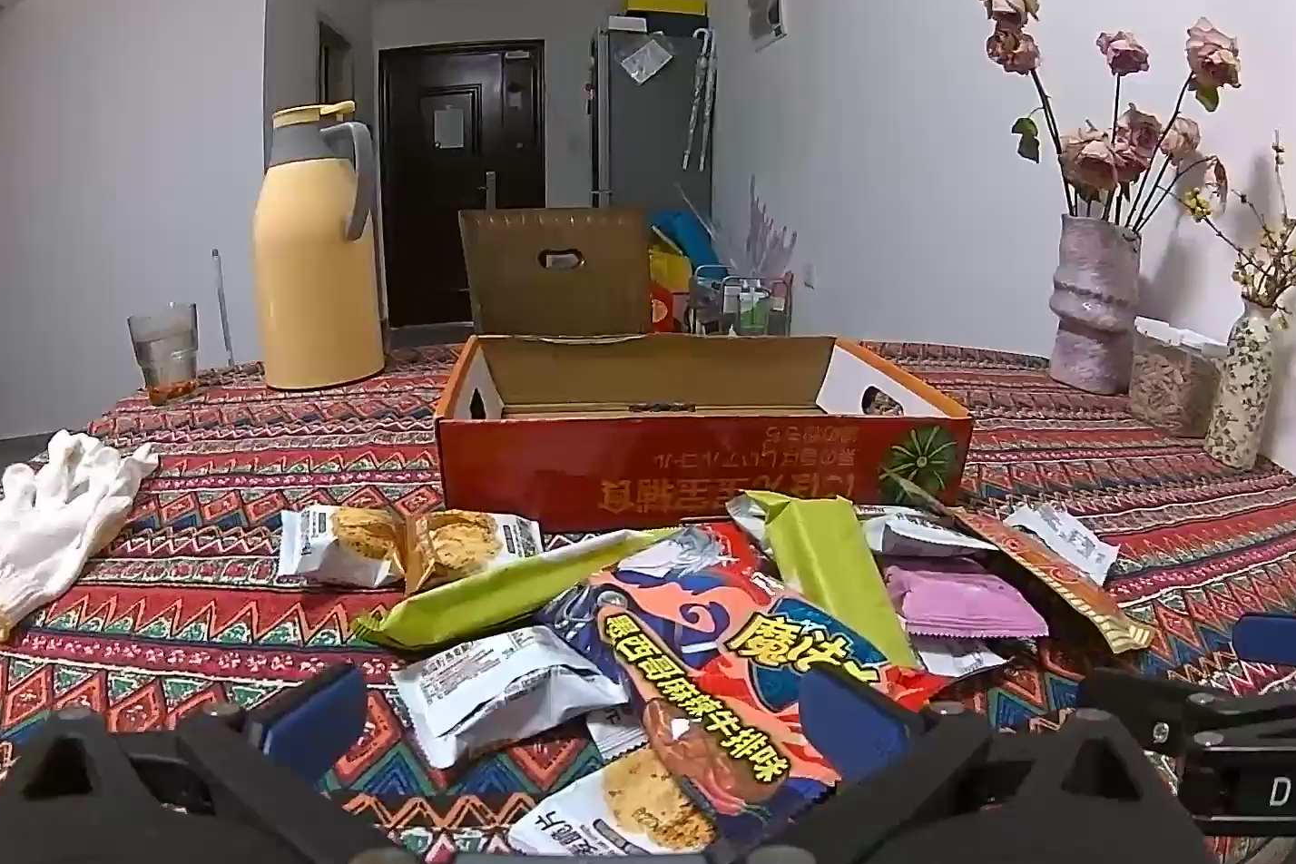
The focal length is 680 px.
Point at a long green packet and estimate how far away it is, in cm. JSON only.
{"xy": [446, 614], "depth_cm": 26.9}
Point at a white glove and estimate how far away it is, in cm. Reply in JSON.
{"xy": [63, 512], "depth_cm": 36.6}
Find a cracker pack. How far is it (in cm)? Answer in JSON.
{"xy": [764, 704], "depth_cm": 20.1}
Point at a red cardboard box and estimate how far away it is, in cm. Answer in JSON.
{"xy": [573, 434], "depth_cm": 35.9}
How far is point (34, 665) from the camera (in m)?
0.253
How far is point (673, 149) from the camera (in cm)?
289.4
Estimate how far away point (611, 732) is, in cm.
23.8
